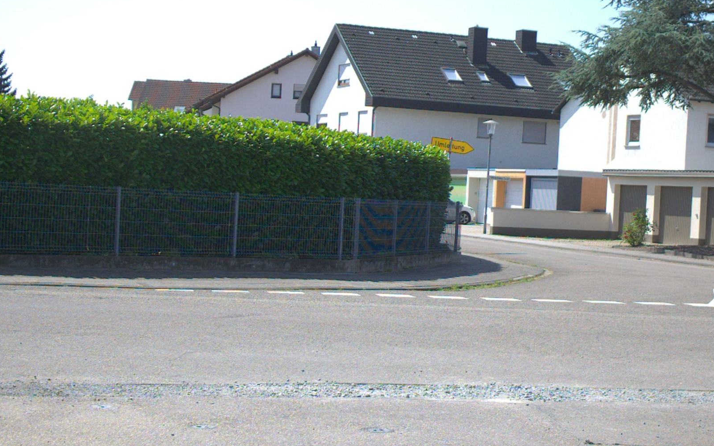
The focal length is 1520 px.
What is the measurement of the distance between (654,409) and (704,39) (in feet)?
109

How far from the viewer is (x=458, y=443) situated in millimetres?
9056

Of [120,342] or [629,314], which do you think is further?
[629,314]

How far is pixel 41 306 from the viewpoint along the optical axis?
50.7 feet

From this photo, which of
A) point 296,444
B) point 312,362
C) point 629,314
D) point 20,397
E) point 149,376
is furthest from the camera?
point 629,314

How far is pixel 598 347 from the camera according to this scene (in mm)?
14604

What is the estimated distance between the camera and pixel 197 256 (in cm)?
2415

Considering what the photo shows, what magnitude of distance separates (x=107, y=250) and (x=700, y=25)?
25.1 m

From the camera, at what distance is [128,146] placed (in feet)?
77.1

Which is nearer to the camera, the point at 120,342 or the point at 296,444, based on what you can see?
the point at 296,444

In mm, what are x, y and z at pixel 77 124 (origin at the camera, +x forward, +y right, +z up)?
(22860, -4191, 1466)

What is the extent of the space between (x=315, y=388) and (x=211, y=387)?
755 mm

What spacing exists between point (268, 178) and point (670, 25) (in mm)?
21267

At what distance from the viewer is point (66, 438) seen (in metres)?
8.71

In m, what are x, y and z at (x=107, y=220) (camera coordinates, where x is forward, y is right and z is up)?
(23.36, -3.82, 0.04)

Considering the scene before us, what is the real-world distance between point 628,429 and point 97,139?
1446 centimetres

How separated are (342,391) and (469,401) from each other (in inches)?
36.5

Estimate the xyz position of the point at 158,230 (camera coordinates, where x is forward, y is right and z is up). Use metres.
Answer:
(23.86, -3.12, -0.12)

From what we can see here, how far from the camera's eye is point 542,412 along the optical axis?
1045 cm

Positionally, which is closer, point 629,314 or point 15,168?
point 629,314

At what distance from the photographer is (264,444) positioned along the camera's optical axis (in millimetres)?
8718

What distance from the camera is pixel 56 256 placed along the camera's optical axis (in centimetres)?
2259

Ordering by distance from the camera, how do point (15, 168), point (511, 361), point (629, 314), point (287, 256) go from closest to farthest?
point (511, 361) → point (629, 314) → point (15, 168) → point (287, 256)
